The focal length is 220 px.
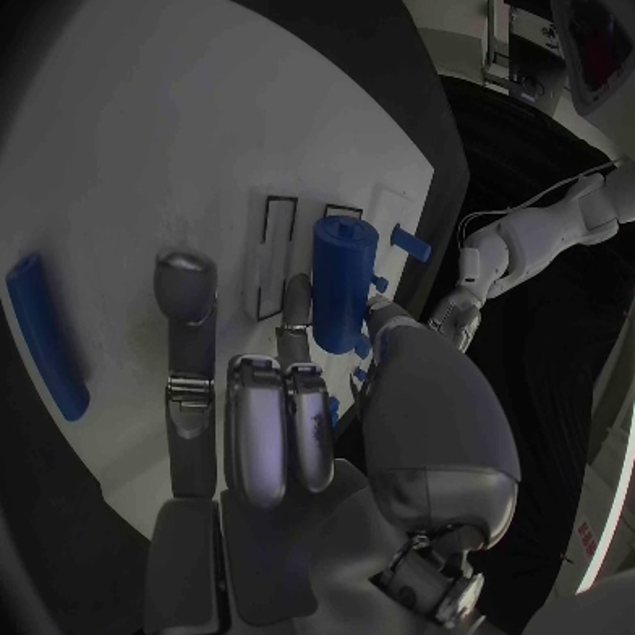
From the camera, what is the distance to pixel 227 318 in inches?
4.70

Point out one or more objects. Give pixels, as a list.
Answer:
- blue cylinder (342, 281)
- blue bar (46, 336)

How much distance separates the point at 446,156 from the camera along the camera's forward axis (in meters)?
0.295

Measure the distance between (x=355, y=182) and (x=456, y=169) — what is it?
0.380 m

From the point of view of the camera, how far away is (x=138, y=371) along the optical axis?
0.279ft

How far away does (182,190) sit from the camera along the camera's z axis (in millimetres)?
75

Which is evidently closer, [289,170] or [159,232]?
[159,232]

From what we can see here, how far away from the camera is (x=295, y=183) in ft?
0.384

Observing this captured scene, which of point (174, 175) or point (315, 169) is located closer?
point (174, 175)

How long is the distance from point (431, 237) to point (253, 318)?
40.4 centimetres

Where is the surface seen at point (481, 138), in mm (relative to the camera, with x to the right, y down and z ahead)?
(951, -879, 909)

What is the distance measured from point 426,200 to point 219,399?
0.340 m

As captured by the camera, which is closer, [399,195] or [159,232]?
[159,232]

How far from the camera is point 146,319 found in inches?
3.23

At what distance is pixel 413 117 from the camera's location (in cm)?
17.8

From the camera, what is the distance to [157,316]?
8.6cm

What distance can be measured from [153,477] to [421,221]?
0.395 metres

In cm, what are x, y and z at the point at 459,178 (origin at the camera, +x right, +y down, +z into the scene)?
(33.5, -27.5, 42.1)
